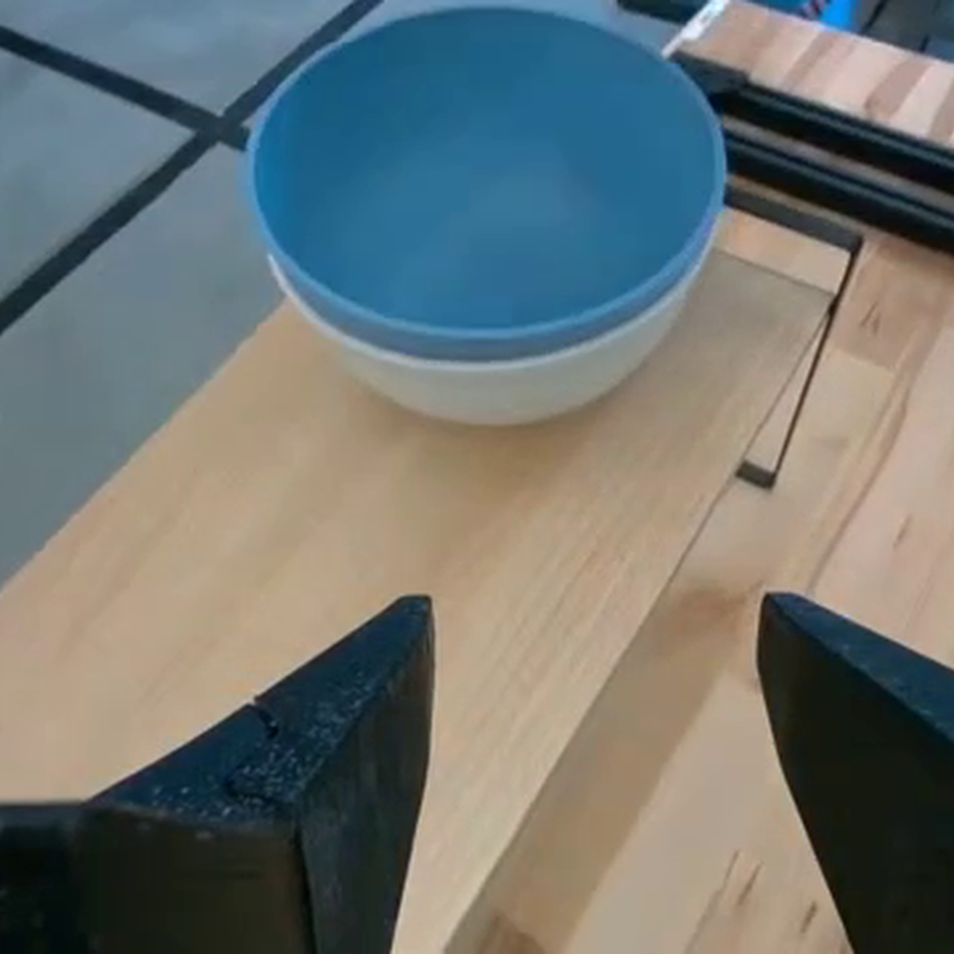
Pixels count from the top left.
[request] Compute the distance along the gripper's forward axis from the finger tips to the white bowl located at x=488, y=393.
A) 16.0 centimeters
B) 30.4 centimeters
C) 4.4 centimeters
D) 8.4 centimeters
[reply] A) 16.0 centimeters
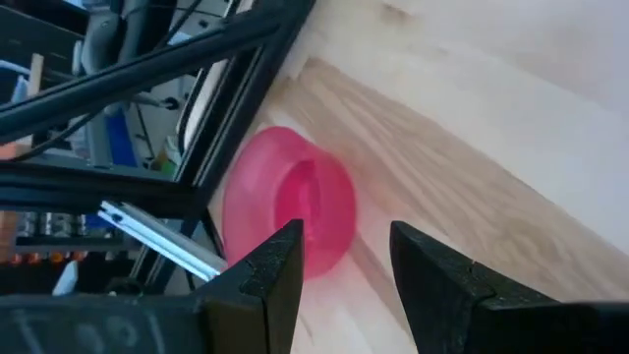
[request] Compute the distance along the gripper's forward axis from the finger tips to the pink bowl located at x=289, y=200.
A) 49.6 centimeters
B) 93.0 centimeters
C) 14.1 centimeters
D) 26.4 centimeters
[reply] C) 14.1 centimeters
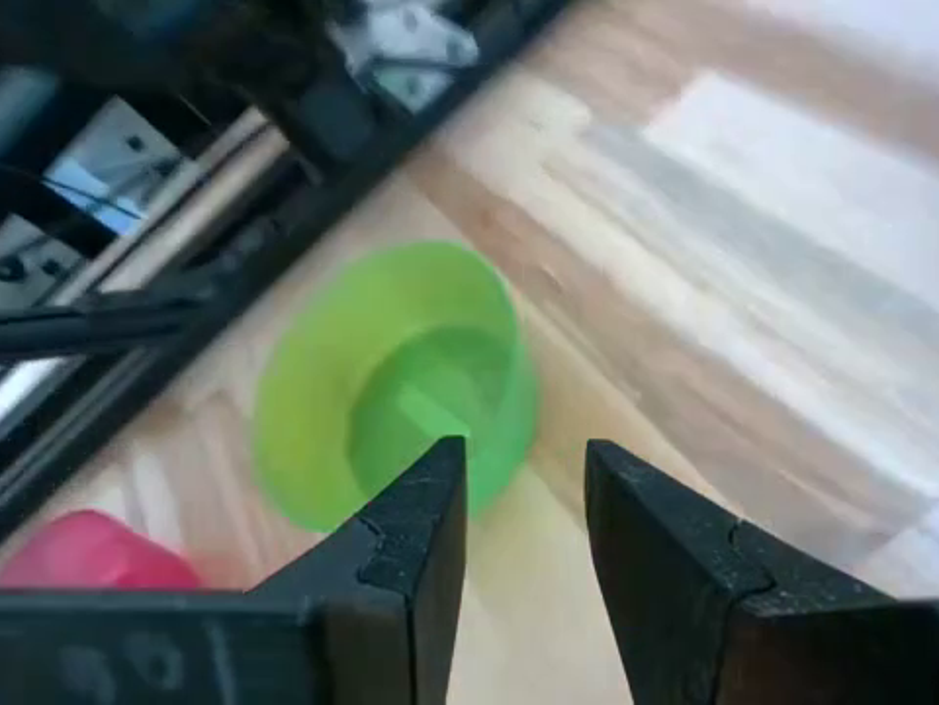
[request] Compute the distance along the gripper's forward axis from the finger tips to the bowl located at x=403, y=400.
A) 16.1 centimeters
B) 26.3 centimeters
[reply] A) 16.1 centimeters
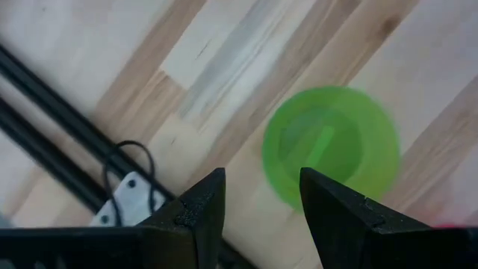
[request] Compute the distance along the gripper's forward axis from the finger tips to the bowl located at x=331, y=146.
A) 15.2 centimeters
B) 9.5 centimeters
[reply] A) 15.2 centimeters
